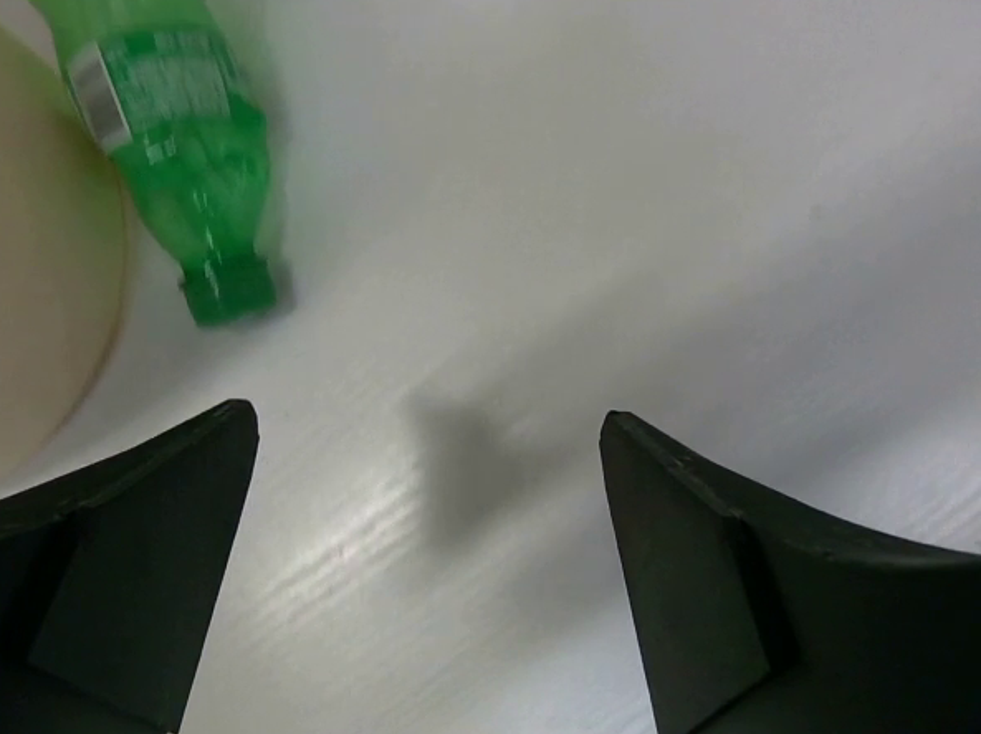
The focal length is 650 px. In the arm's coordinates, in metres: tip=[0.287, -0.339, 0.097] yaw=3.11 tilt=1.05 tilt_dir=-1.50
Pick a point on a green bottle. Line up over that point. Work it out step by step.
Green bottle: at (171, 98)
Where the gripper would land: (475, 435)
Error right in the image: about -0.090 m
Error up in the image: about 0.104 m
Image right, in the arm's axes = (cos(yaw), sin(yaw)) = (cos(3.11), sin(3.11)) = (-1.000, 0.032)
Image up, in the arm's axes = (-sin(yaw), cos(yaw)) = (-0.032, -1.000)
Move = error right * image right + error up * image up = -0.090 * (-1.000, 0.032) + 0.104 * (-0.032, -1.000) = (0.087, -0.107) m
Goal = tip + move = (0.287, -0.339) + (0.087, -0.107) = (0.374, -0.446) m
Length of the move = sqrt(0.087^2 + (-0.107)^2) = 0.138 m
Lined up to begin with (within 0.02 m)? 0.138 >= 0.02, so no
